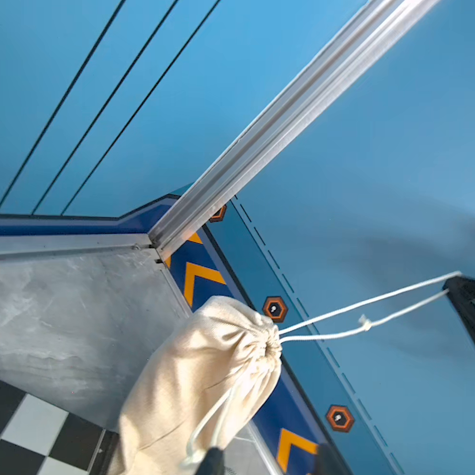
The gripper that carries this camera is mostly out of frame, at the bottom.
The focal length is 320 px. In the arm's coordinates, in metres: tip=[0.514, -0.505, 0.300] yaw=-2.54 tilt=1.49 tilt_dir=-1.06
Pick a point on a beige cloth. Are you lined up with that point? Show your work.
Beige cloth: pixel (221, 350)
Going straight down, the gripper lands at: (271, 462)
Gap right in the picture: about 0.054 m, after correcting for the viewing angle (in raw pixels, the point is left of the landing spot)
Gap up in the picture: about 0.150 m
Picture right, in the arm's axes = (cos(yaw), sin(yaw)) = (cos(-2.54), sin(-2.54)) = (-0.824, -0.566)
Picture up, in the arm's axes = (-sin(yaw), cos(yaw)) = (0.566, -0.824)
Move = gap right * picture right + gap up * picture up = 0.054 * (-0.824, -0.566) + 0.150 * (0.566, -0.824) = (0.040, -0.154) m
Goal = tip + move = (0.514, -0.505) + (0.040, -0.154) = (0.554, -0.659) m
Distance to move = sqrt(0.040^2 + (-0.154)^2) = 0.159 m
Lined up (within 0.02 m)? 0.159 >= 0.02, so no
